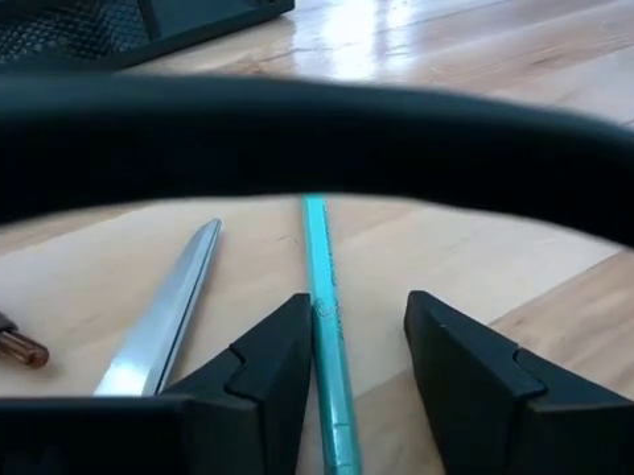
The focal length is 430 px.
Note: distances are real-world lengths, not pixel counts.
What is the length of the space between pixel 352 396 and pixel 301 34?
6.21 inches

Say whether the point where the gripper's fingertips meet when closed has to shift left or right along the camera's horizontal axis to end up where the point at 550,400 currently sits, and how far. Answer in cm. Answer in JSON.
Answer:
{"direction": "right", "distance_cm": 1.9}

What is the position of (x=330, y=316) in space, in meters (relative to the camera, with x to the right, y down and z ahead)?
(0.003, 0.018, 0.098)

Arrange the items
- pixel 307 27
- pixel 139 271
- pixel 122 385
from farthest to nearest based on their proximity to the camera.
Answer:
pixel 307 27 → pixel 139 271 → pixel 122 385

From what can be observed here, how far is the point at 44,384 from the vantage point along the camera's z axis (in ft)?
0.29

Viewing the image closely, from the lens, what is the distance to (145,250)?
0.11 meters

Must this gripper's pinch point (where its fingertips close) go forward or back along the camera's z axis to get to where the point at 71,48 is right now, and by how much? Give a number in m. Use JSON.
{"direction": "forward", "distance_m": 0.066}

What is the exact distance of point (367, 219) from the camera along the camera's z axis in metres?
0.12

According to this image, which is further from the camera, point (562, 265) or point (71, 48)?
point (71, 48)

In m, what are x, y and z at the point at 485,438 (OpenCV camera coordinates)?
(0.027, 0.032, 0.067)

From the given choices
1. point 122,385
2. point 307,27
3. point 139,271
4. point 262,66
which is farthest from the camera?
point 307,27

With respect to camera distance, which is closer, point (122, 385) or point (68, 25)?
point (122, 385)

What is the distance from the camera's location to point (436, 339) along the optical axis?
0.278 ft

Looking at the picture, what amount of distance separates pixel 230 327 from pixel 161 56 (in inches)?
5.18

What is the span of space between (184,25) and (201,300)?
0.14 m

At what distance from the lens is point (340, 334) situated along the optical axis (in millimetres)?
96

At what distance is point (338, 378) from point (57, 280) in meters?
0.07

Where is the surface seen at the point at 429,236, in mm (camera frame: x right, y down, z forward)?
(31, 0, 116)

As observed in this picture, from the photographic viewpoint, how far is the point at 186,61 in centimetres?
17.4

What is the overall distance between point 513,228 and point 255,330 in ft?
0.25

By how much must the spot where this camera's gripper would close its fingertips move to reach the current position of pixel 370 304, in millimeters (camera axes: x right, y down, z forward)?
(1, -4, -6)

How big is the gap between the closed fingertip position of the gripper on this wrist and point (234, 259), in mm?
36

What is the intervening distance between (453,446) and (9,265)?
0.11m

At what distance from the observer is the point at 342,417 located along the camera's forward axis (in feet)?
0.28

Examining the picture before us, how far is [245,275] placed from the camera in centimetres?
10.7

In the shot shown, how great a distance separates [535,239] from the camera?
0.372 feet

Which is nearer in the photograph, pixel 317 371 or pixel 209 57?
pixel 317 371
